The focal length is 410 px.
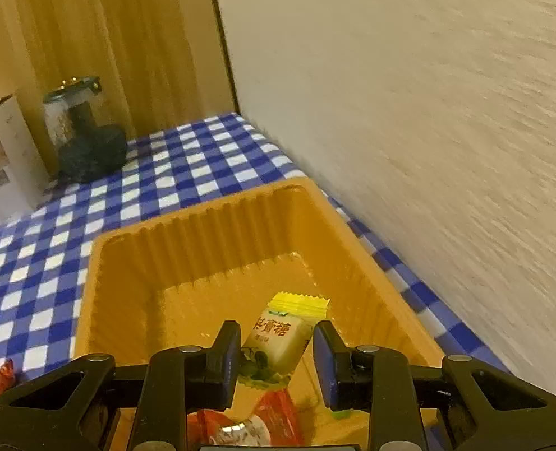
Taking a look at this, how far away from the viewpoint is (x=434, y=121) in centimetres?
26.5

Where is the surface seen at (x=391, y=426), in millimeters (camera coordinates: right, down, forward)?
(19, 34, 64)

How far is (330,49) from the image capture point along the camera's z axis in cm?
36.7

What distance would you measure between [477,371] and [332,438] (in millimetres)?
185

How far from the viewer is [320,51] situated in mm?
391

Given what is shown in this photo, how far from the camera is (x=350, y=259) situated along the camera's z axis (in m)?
0.289

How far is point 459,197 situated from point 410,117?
7.0 cm

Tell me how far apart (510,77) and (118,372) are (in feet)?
0.713

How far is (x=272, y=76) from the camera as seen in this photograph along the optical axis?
554 millimetres

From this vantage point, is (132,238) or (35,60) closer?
(132,238)

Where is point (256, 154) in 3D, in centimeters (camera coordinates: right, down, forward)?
(-3.2, -10.4, 61.2)

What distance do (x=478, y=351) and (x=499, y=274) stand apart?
0.065 meters

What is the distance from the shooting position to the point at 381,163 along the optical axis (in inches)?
14.02

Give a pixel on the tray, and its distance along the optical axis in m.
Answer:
(221, 235), 0.388 m

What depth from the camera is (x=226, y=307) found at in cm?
35.9

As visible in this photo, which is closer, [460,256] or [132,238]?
[460,256]

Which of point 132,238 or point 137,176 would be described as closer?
point 132,238

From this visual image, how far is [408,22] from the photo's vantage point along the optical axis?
24.8cm
